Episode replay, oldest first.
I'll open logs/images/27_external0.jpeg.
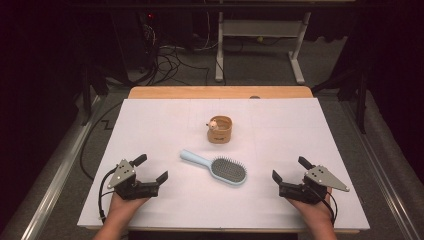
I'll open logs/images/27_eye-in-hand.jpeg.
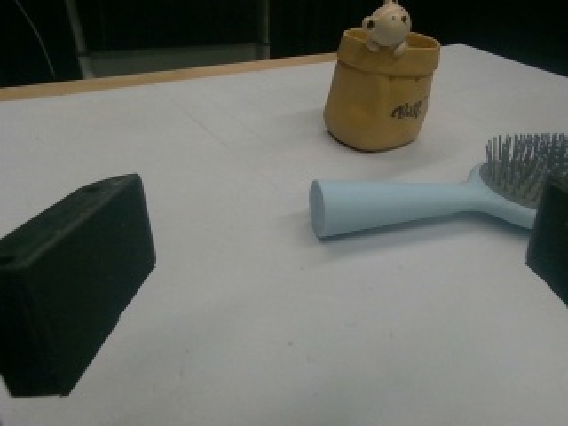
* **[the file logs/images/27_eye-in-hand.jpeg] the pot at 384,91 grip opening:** 0.074 m
